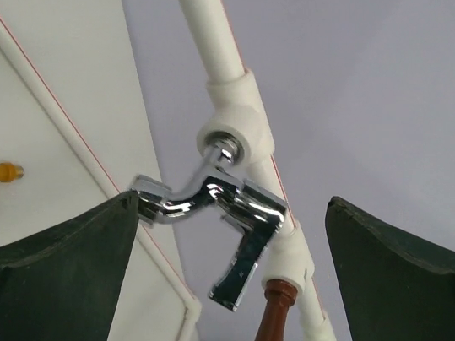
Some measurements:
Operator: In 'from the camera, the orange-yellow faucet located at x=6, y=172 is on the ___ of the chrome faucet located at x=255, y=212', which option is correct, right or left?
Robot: left
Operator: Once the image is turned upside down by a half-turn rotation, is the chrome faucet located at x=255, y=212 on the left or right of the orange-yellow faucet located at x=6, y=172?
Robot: left
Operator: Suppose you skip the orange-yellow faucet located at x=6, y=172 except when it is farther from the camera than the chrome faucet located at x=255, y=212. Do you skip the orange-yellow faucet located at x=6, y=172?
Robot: no
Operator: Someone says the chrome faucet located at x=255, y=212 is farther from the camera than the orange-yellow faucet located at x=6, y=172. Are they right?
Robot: no
